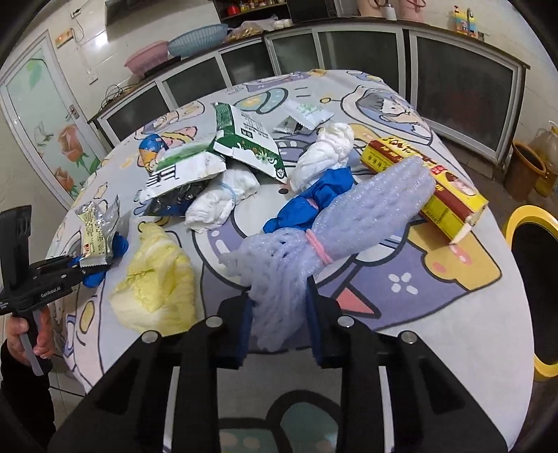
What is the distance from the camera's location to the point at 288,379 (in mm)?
103

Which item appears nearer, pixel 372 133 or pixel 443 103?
pixel 372 133

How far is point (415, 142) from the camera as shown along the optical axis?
218mm

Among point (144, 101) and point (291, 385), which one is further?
point (144, 101)

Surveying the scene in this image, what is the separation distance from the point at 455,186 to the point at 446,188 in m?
0.010

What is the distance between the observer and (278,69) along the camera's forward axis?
1425mm

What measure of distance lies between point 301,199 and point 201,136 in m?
0.290

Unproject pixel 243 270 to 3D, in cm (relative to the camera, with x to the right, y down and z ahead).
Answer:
(-2.0, 2.5, 12.2)

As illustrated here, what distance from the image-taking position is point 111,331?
0.141m

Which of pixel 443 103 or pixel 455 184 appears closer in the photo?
pixel 455 184

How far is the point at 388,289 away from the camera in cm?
12.7

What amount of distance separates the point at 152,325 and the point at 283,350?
0.106 metres

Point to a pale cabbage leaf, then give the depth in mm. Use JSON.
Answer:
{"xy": [157, 282], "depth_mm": 154}

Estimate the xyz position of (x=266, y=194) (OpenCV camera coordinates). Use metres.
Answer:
(-0.012, -0.033, 0.217)

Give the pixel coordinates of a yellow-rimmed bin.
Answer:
(534, 286)

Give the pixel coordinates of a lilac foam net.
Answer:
(331, 227)

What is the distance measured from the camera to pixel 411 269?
0.428 ft

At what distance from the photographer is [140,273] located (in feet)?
0.531

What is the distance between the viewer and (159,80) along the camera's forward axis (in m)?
0.980
